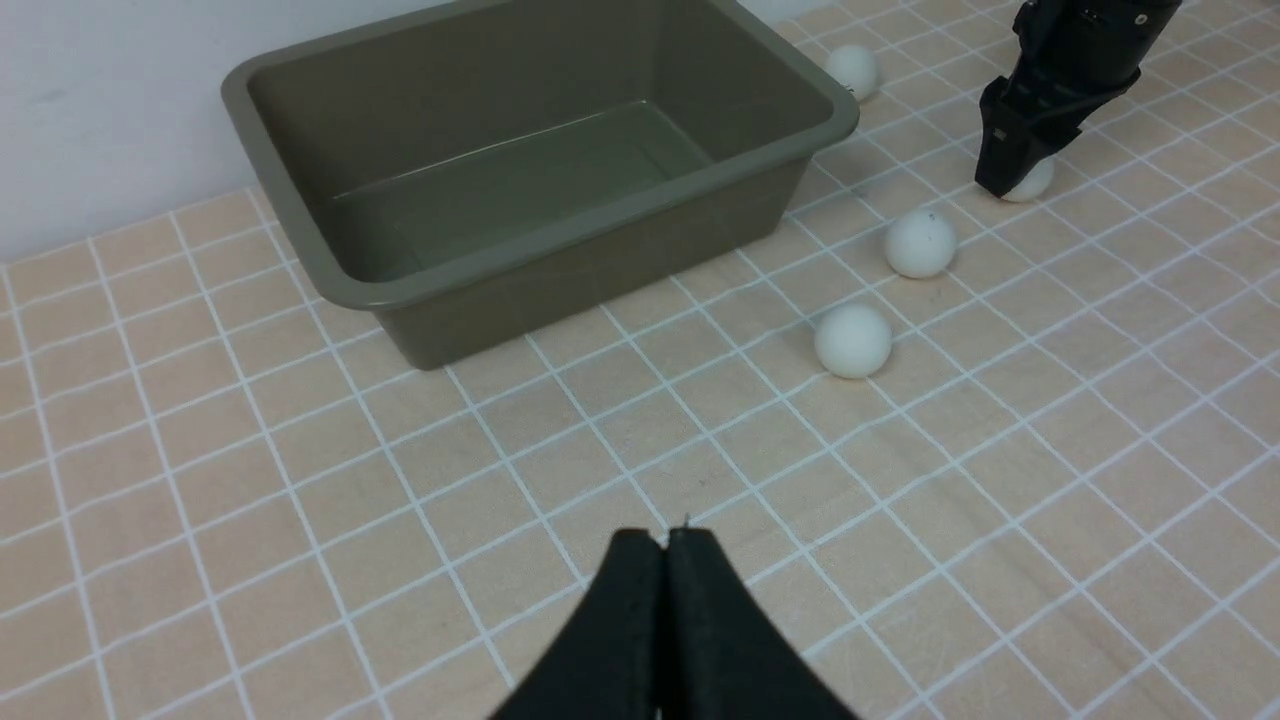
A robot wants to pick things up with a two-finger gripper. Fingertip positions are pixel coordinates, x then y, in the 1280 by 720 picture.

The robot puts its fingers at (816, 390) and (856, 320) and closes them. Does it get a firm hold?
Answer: Yes

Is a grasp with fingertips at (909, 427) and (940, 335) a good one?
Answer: No

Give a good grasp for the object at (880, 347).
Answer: [[792, 369], [900, 340]]

